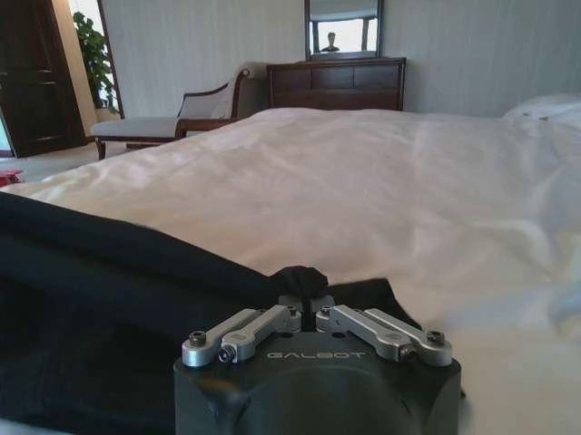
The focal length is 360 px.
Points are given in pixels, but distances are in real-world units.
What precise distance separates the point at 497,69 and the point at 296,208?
3.253 m

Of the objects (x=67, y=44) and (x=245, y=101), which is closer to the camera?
(x=245, y=101)

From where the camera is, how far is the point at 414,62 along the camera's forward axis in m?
3.092

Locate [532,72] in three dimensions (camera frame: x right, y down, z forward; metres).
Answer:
(2.000, -1.212, 2.841)

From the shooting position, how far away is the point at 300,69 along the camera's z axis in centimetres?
297.6

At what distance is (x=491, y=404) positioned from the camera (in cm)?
19.0

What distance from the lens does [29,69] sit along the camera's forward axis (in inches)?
156.18

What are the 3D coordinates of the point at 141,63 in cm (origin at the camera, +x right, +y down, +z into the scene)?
(-162.3, -177.4, 396.3)

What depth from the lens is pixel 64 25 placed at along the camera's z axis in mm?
4236

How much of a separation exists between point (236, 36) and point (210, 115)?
2.675 feet

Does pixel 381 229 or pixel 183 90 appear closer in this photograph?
pixel 381 229

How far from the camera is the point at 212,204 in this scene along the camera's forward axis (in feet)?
1.563

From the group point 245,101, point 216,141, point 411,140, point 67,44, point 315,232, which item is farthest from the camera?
point 67,44

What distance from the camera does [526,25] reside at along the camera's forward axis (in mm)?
2746

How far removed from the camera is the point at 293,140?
85.2cm

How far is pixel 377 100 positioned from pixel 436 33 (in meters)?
0.808

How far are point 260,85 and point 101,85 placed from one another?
9.452 ft
